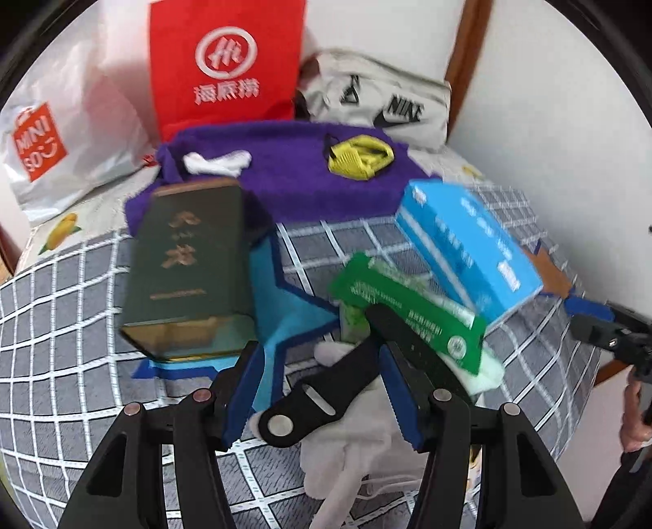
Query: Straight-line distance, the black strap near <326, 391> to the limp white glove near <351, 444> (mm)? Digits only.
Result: 29
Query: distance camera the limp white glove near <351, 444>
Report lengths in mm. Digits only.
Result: 98
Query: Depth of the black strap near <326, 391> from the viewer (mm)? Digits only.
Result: 113
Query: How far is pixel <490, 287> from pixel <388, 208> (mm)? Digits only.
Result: 139
